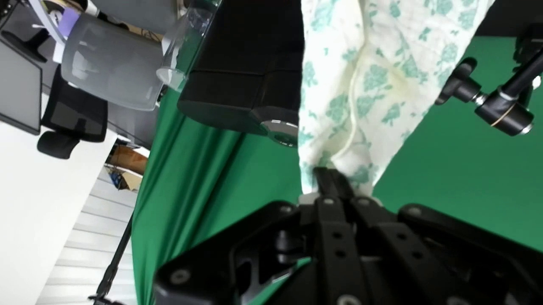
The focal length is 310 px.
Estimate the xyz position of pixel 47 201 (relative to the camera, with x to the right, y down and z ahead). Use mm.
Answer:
(-1708, 359, 2358)

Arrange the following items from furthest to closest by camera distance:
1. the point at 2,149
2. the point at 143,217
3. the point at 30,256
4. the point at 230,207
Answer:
the point at 30,256, the point at 2,149, the point at 143,217, the point at 230,207

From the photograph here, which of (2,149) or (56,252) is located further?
(56,252)

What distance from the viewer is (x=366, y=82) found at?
16.5 centimetres

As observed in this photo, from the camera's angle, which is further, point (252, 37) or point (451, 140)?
point (451, 140)

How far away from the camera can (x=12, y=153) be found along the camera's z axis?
2165 millimetres

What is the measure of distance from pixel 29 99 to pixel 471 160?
75.07 inches

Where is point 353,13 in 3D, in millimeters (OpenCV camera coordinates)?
(41, -72, 159)

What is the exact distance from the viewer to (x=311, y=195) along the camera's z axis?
0.153 metres

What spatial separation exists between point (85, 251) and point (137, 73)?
201.5 centimetres

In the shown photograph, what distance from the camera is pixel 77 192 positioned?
2.506 meters

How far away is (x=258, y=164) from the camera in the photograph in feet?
2.833

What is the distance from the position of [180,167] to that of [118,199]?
2.211 m

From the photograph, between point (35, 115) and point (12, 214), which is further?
point (12, 214)

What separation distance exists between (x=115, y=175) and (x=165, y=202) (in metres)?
2.094

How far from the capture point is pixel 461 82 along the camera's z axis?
41.8 centimetres

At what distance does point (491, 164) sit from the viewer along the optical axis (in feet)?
2.036

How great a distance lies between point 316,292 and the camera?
0.082 metres

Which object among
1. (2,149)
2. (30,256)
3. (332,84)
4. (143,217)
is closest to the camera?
(332,84)

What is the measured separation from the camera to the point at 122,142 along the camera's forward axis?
2.634 m

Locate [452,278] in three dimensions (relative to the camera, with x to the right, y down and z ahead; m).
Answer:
(0.045, 0.031, 0.078)

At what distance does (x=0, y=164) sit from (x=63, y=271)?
1024 mm

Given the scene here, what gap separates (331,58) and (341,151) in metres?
0.050
